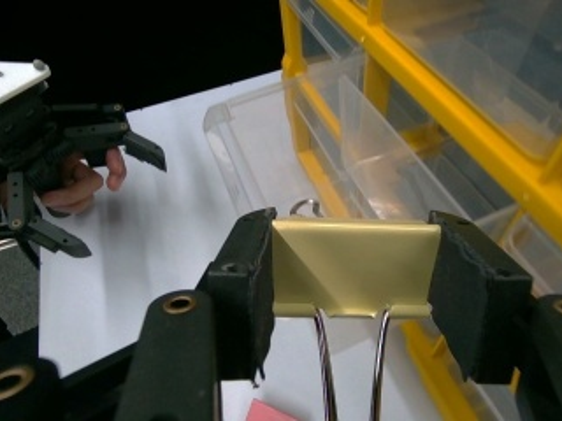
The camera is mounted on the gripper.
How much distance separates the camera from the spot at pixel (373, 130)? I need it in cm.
19.4cm
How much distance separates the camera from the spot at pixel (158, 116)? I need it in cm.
51.8cm
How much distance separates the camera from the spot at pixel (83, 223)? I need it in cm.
42.6cm
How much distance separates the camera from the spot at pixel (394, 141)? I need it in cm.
17.4cm
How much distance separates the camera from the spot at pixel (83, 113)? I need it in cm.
32.7cm
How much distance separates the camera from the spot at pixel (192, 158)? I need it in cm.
46.5cm
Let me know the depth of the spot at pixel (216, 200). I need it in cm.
42.2cm
